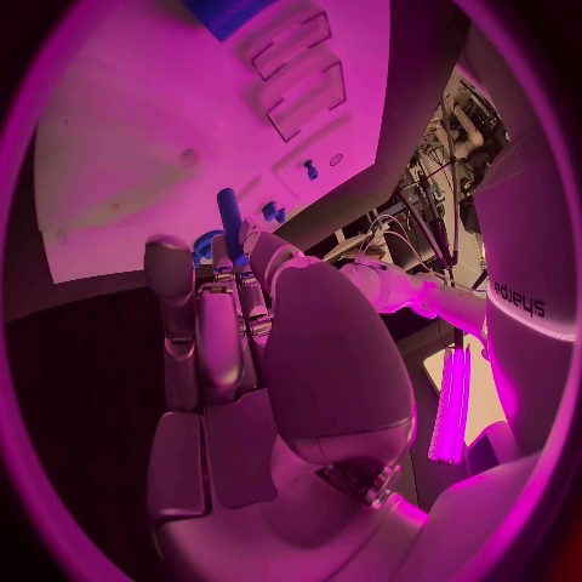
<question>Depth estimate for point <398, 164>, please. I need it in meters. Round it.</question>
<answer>~0.30 meters.</answer>
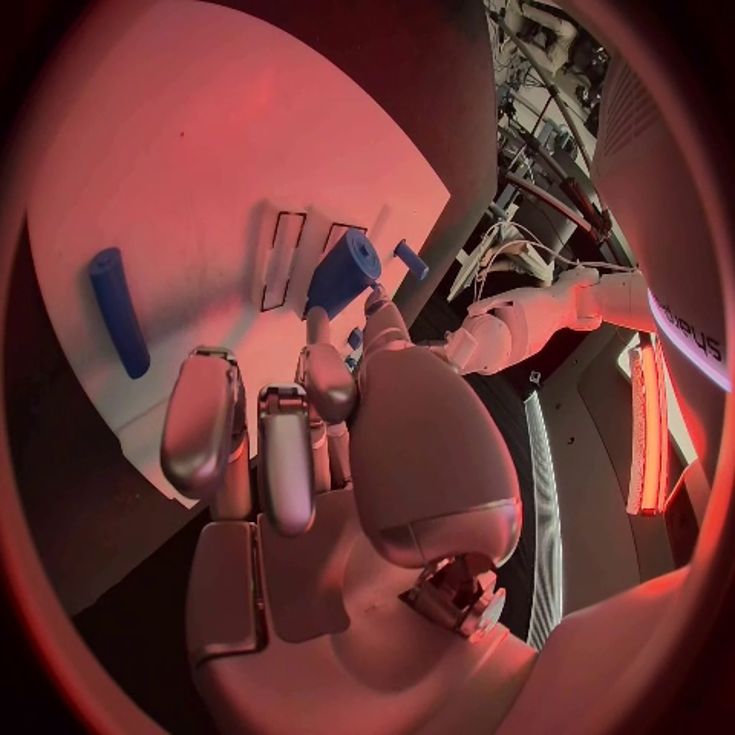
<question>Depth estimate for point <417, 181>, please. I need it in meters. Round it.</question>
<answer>~0.17 meters.</answer>
